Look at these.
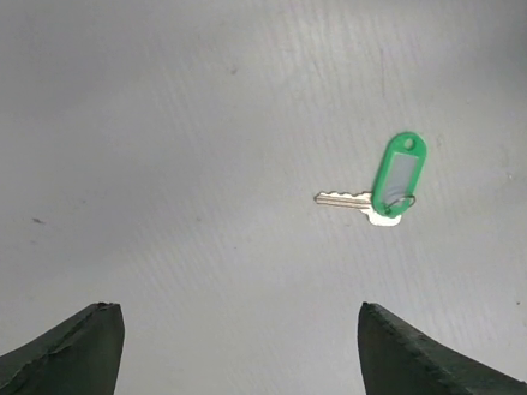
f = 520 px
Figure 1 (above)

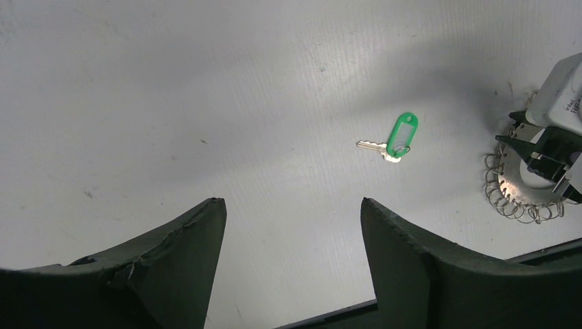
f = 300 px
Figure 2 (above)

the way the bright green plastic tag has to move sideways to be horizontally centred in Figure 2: left.
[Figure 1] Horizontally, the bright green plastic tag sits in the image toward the right.
